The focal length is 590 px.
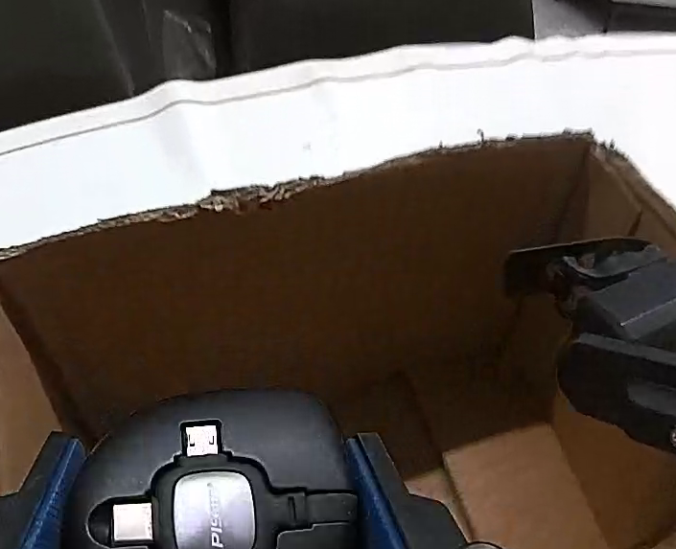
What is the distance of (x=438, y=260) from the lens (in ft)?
0.762

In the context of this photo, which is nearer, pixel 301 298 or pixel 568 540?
pixel 301 298

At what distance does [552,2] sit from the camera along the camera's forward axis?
244.9 centimetres

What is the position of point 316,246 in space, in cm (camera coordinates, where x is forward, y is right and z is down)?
(19.8, -0.7, -0.9)

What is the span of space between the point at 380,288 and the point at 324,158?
21.6 centimetres

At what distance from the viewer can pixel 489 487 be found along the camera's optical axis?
267mm

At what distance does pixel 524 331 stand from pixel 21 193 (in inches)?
13.93

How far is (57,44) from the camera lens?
463 mm

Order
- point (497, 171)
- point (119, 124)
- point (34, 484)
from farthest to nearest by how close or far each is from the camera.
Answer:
point (119, 124)
point (497, 171)
point (34, 484)

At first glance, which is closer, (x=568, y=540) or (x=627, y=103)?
(x=568, y=540)

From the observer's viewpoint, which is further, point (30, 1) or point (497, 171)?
point (30, 1)

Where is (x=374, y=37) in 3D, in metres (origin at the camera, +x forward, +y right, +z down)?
(0.681, 0.054, -0.287)

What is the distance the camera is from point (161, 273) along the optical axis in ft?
0.589

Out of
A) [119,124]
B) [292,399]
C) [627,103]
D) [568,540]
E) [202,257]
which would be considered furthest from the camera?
[627,103]

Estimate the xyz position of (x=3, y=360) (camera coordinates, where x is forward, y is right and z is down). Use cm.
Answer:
(14.0, -9.0, 2.4)

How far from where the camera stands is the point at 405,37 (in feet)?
2.266

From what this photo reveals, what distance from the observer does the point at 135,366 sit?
20.9cm

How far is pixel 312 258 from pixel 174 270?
48mm

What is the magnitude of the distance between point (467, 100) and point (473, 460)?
1.072ft

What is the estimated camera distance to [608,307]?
12.3cm

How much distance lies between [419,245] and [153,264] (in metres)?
0.098

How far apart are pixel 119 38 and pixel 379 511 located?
5.472 feet

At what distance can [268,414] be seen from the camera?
4.06 inches
